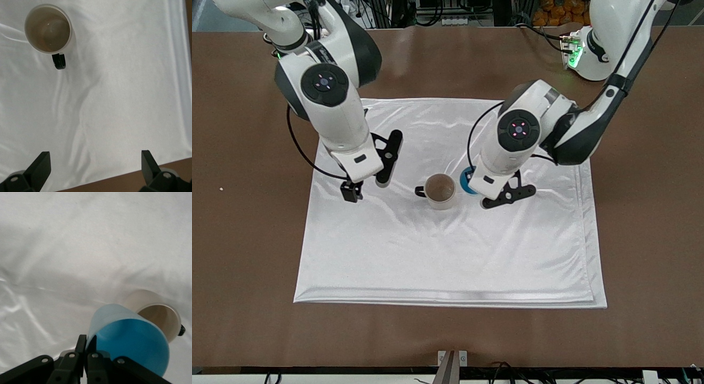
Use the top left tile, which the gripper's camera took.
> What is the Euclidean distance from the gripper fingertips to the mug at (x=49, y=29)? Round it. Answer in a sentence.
Right now, the mug at (x=49, y=29) is 33 cm from the gripper tips.
